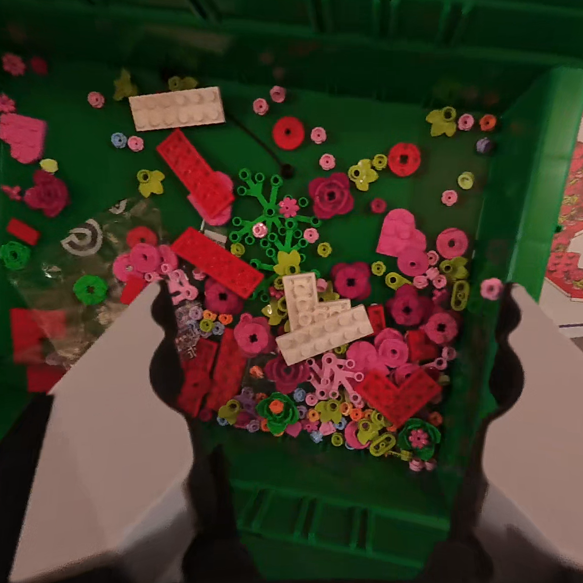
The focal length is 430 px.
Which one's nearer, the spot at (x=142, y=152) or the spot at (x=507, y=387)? The spot at (x=507, y=387) sits closer.
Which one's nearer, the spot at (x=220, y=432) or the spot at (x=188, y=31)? The spot at (x=188, y=31) sits closer.
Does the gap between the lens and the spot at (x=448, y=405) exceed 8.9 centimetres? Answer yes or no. Yes
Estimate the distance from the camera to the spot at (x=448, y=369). About 22.0 centimetres from the camera.
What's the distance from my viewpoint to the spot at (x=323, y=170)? Maybe 22.4 centimetres.
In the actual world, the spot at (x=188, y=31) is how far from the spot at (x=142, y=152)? Roughly 7.1 centimetres in a straight line.
